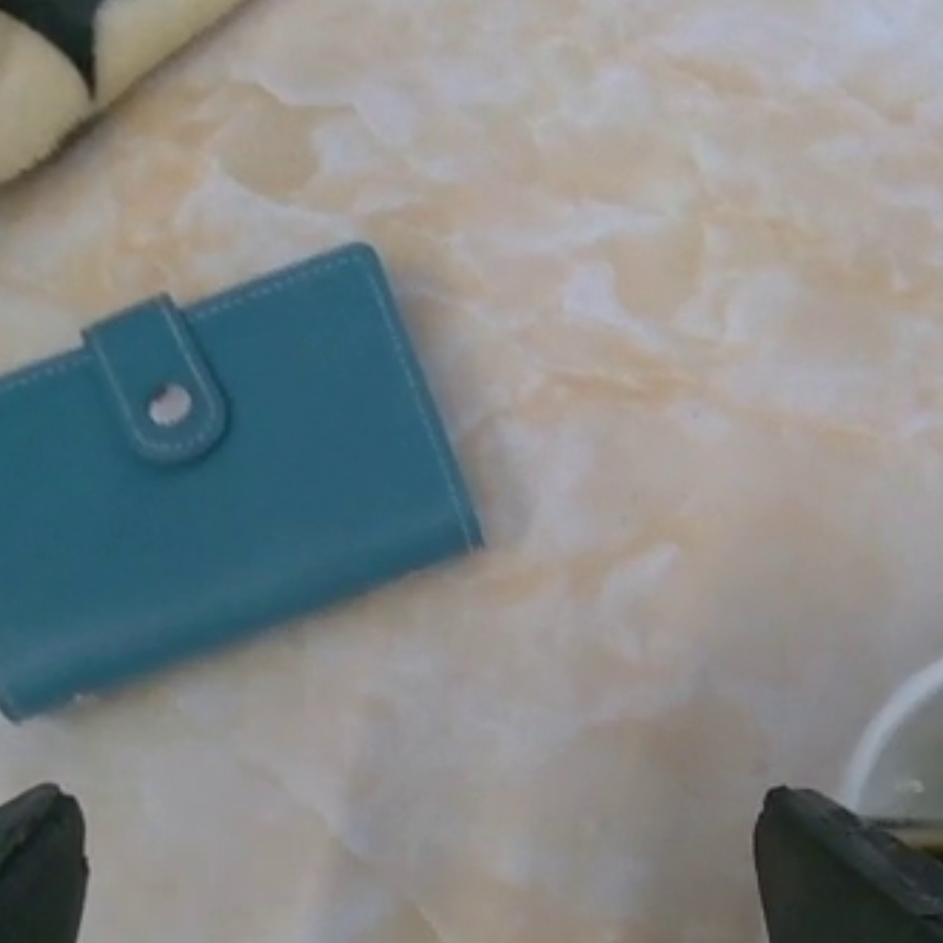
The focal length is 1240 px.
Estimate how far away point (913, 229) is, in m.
0.273
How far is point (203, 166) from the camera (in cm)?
29.5
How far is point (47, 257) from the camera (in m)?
0.293
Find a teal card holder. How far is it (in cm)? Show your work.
Location: (203, 477)
Opposite edges: (123, 314), (246, 635)
Size in pixels = √((246 − 123)² + (635 − 314)²) = 344 px
Physical size ≈ 7.5 cm
Depth = focal length × physical size / size in pixels = 1240 × 7.5 / 344 = 27.0 cm
